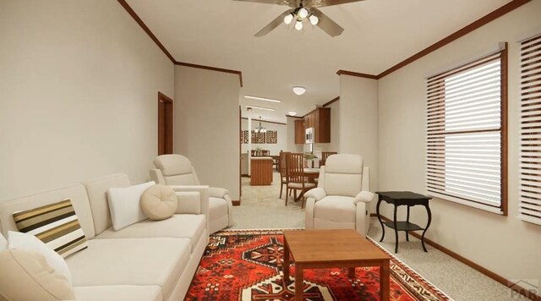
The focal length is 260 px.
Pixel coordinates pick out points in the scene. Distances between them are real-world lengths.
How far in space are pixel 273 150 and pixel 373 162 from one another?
885cm

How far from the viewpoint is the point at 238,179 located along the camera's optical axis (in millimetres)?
5125

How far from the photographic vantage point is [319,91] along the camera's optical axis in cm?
598

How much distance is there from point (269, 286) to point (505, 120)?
2531 mm

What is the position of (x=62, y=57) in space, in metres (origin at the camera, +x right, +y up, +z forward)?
(-1.54, 0.68, 1.92)

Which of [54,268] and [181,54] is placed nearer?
[54,268]

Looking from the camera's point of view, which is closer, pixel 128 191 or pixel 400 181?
pixel 128 191

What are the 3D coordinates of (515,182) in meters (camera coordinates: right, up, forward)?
(2.10, -0.27, 2.23)

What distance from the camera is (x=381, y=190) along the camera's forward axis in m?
4.45

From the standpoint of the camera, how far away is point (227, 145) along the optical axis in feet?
16.6

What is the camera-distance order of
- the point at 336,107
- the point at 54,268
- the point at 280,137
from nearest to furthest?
the point at 54,268 < the point at 336,107 < the point at 280,137

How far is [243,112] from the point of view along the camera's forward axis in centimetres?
1062

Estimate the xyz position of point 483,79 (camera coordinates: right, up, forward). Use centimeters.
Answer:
(207, 69, 253)

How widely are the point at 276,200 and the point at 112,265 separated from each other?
4429 millimetres

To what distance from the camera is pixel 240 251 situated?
2930mm

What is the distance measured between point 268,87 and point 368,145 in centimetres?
265

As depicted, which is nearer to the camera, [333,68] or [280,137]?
[333,68]

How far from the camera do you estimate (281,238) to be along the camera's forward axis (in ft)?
11.1

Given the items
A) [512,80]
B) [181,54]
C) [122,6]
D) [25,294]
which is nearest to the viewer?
[25,294]

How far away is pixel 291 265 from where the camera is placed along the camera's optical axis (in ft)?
8.68

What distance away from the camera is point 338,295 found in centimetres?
207

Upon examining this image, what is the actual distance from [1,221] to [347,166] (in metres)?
3.53

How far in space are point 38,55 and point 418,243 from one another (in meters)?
4.12
